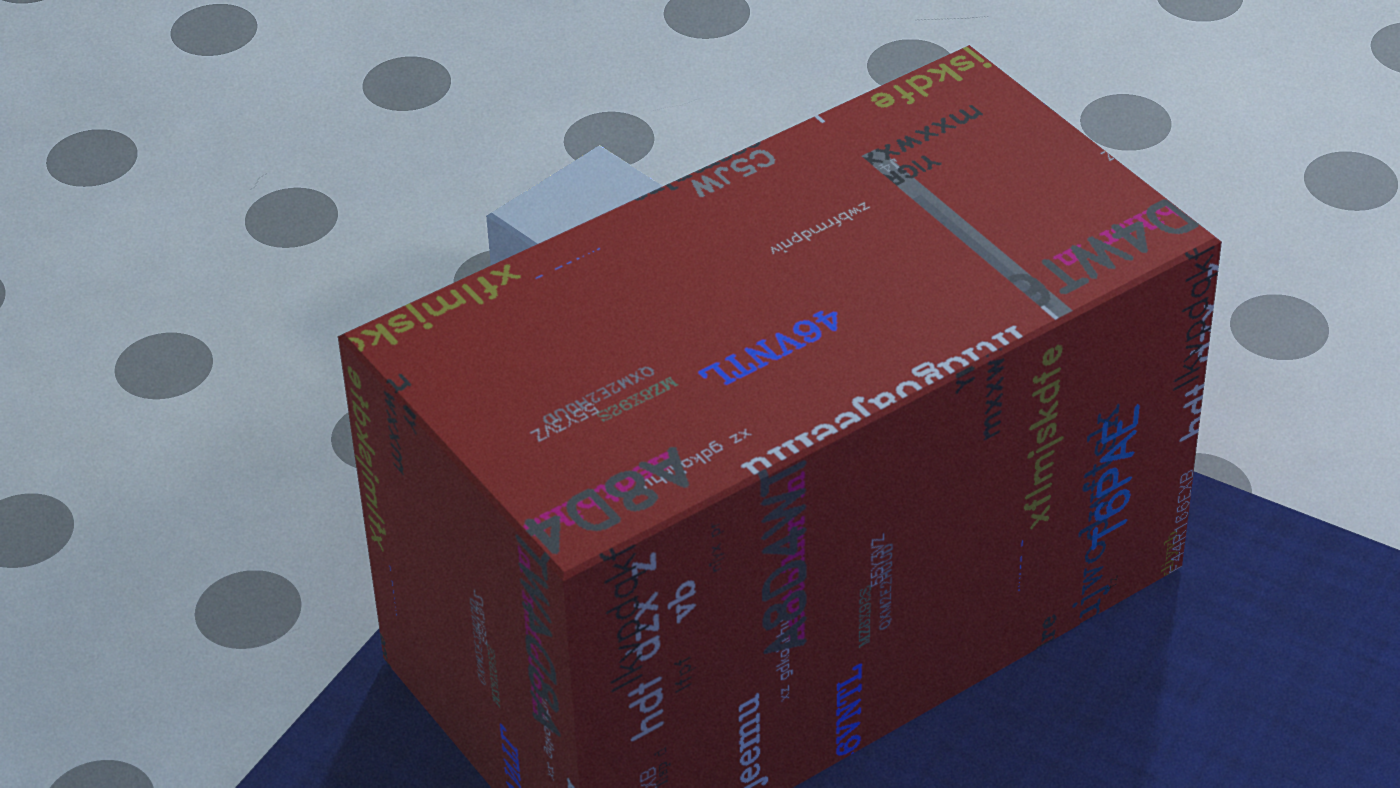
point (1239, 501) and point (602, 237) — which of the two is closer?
point (602, 237)

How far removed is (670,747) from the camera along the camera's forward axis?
0.49m

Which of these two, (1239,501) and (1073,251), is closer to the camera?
(1073,251)

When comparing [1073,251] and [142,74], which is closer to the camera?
[1073,251]

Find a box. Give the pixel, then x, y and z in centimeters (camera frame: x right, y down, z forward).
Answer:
(784, 443), at (1.3, 0.7, 46.3)

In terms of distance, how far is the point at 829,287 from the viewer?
48.9cm

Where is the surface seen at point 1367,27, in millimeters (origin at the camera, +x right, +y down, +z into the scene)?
(145, -80, 667)

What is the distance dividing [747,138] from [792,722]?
0.585 feet

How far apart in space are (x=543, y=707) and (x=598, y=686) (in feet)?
0.05

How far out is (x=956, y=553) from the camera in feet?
1.65

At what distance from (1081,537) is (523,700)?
104mm

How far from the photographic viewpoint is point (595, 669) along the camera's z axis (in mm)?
462

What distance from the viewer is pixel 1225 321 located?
600 mm

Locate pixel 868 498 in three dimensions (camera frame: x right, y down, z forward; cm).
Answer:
(2.6, 1.6, 47.8)

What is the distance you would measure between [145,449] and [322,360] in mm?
40

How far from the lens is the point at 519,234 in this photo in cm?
57.5

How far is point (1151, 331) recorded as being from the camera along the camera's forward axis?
0.50 m

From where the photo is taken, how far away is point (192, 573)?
0.56 m
